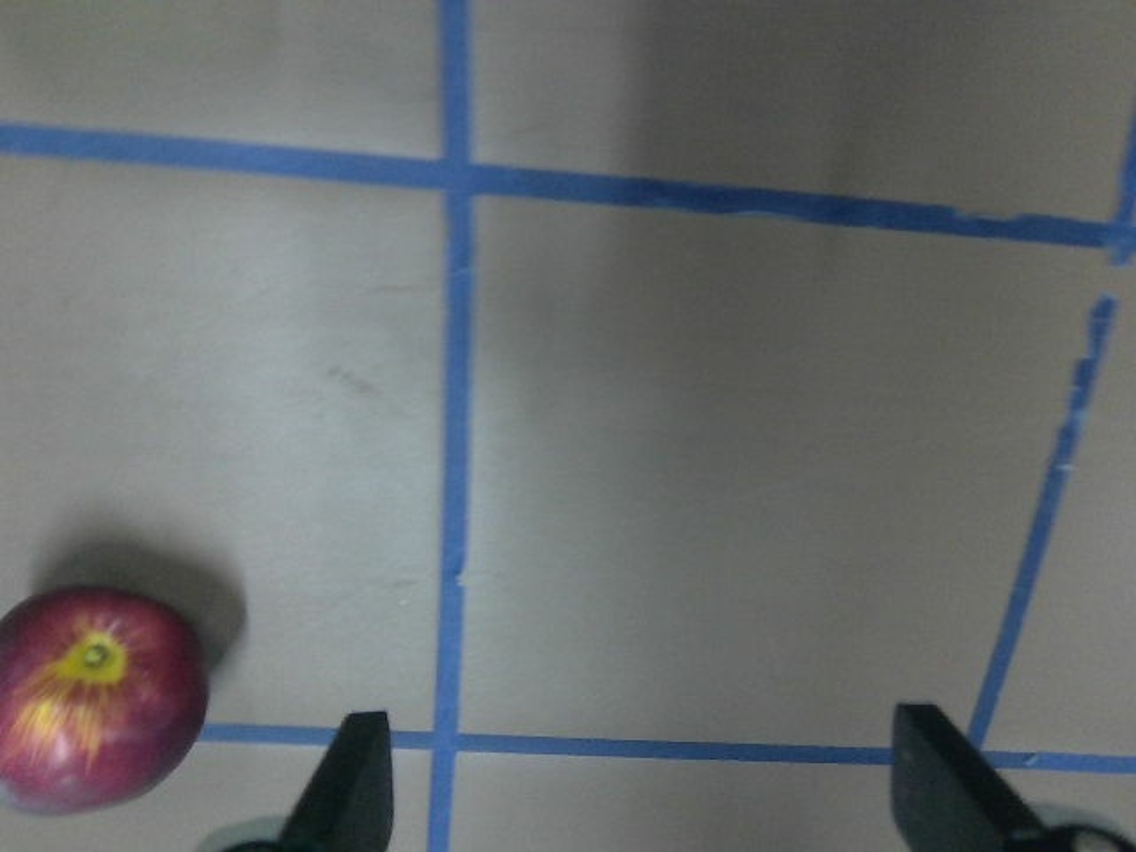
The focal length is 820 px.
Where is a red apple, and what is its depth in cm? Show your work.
Pixel: (103, 684)
Opposite edges: (103, 588), (103, 804)
Apparent size = 804 - 588 = 216 px
Actual size ≈ 7.2 cm
Depth = focal length · actual size / apparent size = 820 · 7.2 / 216 = 27.3 cm
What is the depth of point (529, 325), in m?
0.294
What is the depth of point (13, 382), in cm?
28.8
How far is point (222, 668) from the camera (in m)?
0.335
